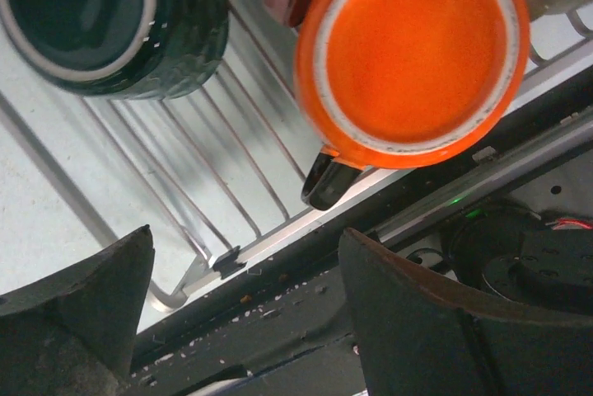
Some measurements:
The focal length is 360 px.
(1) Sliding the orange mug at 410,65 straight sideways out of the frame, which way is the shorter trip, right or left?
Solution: Right
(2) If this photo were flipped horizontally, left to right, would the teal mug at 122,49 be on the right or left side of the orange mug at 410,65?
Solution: Right
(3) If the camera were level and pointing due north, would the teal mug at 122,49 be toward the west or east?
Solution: West
